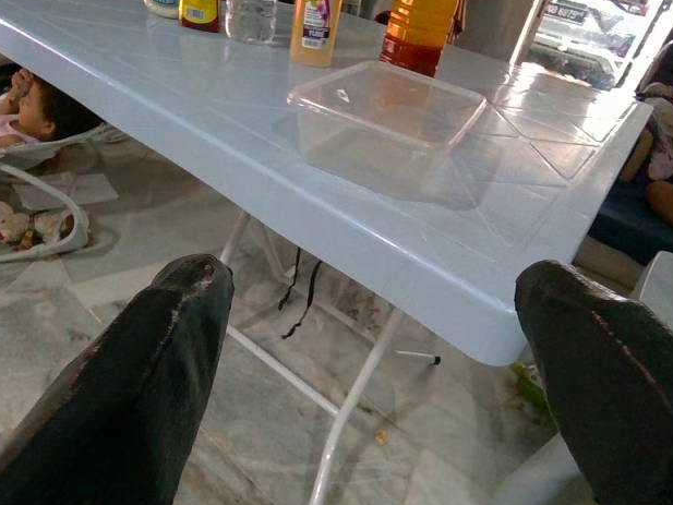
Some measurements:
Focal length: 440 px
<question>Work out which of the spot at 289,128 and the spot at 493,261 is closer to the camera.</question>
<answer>The spot at 493,261.</answer>
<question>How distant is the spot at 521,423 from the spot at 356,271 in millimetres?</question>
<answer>Approximately 941 millimetres.</answer>
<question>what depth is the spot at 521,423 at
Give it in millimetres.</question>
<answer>Approximately 1019 millimetres.</answer>
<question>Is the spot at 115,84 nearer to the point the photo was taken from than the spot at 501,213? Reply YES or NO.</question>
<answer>NO.</answer>
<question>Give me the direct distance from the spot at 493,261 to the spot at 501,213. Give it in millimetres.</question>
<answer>Approximately 64 millimetres.</answer>
